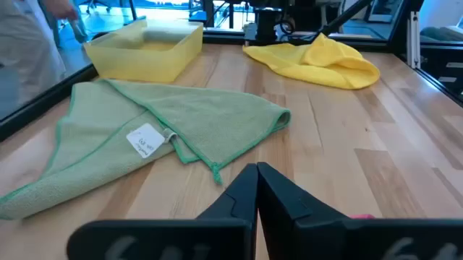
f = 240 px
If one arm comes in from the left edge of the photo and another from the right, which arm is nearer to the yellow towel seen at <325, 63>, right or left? right
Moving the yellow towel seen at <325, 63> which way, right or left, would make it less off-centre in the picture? left
